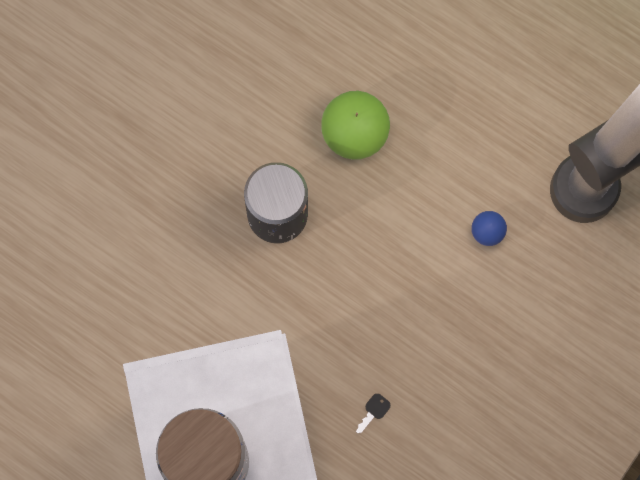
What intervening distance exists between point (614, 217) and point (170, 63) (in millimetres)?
580

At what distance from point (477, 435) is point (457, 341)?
115 mm

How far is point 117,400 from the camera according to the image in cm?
188.3

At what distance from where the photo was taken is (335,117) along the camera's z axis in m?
1.888

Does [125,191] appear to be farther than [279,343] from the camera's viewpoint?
Yes

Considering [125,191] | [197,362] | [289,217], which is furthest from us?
[125,191]

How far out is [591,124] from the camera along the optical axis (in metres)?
1.963

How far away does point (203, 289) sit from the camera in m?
1.913

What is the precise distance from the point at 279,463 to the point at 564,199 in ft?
1.763

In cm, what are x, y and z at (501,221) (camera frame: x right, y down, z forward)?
(21.7, -2.2, 189.6)

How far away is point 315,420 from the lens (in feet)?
6.167

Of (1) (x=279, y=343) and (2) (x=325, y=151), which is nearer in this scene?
(1) (x=279, y=343)

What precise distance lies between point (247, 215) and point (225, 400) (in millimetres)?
345

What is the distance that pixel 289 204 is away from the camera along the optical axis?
1.824 metres

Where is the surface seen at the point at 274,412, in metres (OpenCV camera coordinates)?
(-0.046, 0.174, 1.595)

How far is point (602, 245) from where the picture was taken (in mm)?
1929

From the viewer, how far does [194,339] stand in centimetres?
190.0
